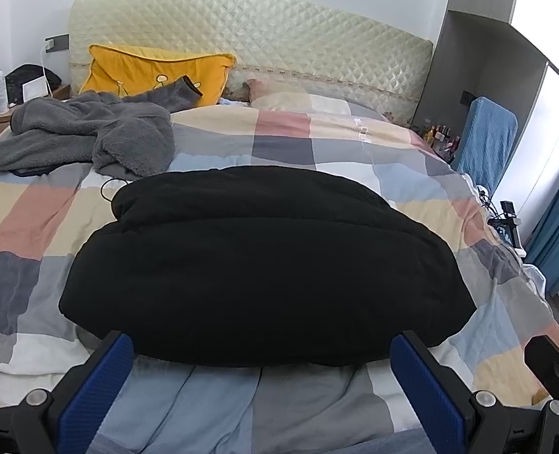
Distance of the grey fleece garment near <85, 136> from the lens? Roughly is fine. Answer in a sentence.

It's about 67 centimetres away.

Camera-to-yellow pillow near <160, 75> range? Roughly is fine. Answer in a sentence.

The yellow pillow near <160, 75> sits about 106 centimetres away.

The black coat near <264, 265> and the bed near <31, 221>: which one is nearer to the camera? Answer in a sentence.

The black coat is the nearer one.

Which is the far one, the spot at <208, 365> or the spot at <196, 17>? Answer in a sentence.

The spot at <196, 17> is more distant.

